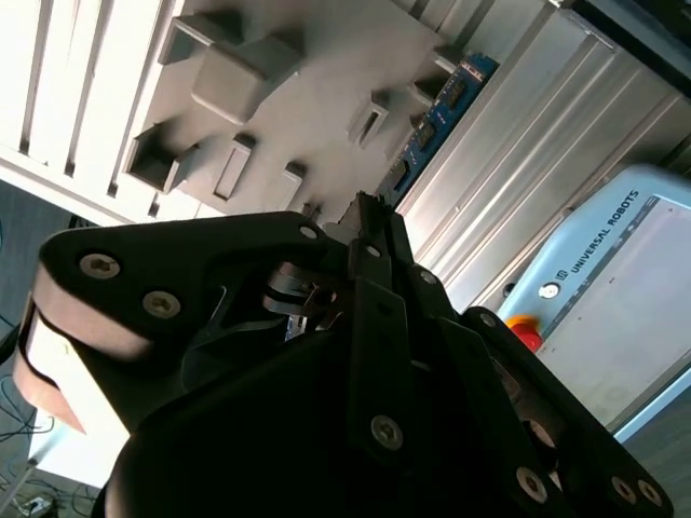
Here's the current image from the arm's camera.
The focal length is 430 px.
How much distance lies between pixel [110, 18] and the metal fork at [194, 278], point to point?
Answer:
Not in the image
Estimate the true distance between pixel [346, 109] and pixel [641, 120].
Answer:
23.1 cm
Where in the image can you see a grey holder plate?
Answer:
[325, 76]
